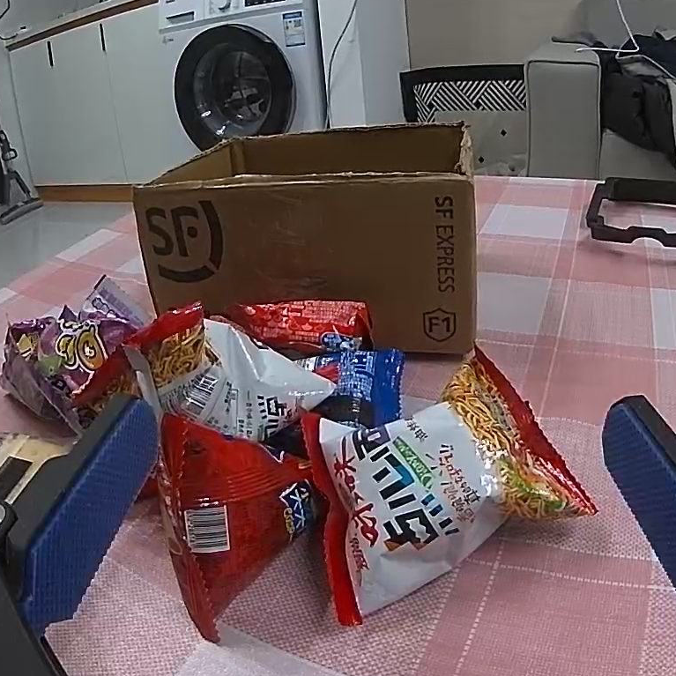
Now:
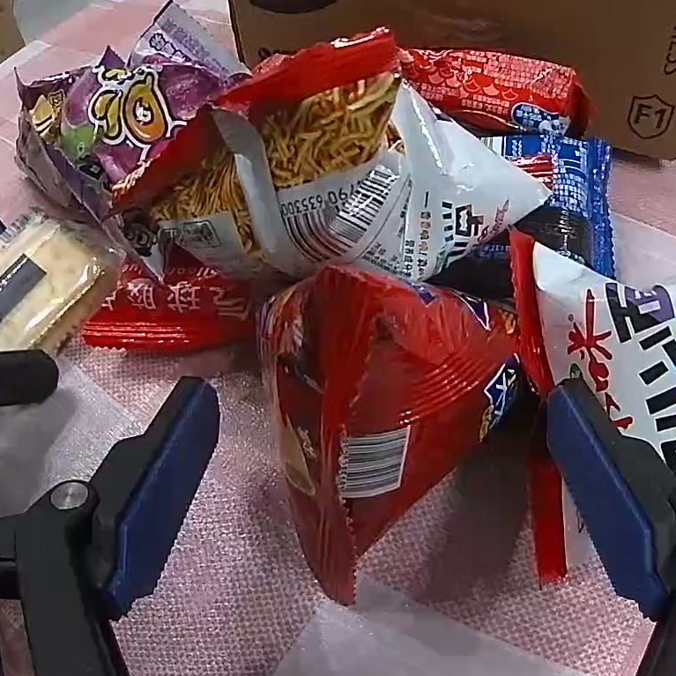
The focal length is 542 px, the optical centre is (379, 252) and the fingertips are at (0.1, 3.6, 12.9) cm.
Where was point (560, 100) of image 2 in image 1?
[352, 326]
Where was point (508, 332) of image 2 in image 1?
[299, 467]
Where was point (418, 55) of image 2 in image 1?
[259, 309]
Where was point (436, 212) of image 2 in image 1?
[255, 402]
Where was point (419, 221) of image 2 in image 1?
[246, 408]
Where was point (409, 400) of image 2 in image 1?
[225, 488]
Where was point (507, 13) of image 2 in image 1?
[323, 271]
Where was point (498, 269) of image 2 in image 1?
[300, 435]
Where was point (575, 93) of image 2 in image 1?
[359, 320]
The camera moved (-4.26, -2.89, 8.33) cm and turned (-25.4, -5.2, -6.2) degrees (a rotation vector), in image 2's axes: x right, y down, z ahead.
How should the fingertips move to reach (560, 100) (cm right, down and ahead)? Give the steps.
Same point in image 1: (352, 326)
Lens distortion: too large to triangulate
Depth ≈ 15.2 cm
Right of the camera ≈ 5.4 cm
Down from the camera ≈ -4.6 cm
From the fingertips = (right, down, depth) − fingertips = (5.4, -4.6, 15.2) − (0.1, 3.6, 12.9) = (5.3, -8.2, 2.3) cm
Would closing now pinch that exact spot? no
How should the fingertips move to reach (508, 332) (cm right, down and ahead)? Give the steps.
Same point in image 1: (299, 467)
Lens distortion: too large to triangulate
Depth ≈ 11.5 cm
Right of the camera = (x − centre x) × depth ÷ focal length = (508 − 379) × 11.5 ÷ 542 = 2.7 cm
Down from the camera = (y − centre y) × depth ÷ focal length = (332 − 252) × 11.5 ÷ 542 = 1.7 cm
From the fingertips = (right, down, depth) − fingertips = (2.7, 1.7, 11.5) − (0.1, 3.6, 12.9) = (2.6, -1.9, -1.4) cm
Would closing now pinch that exact spot? no
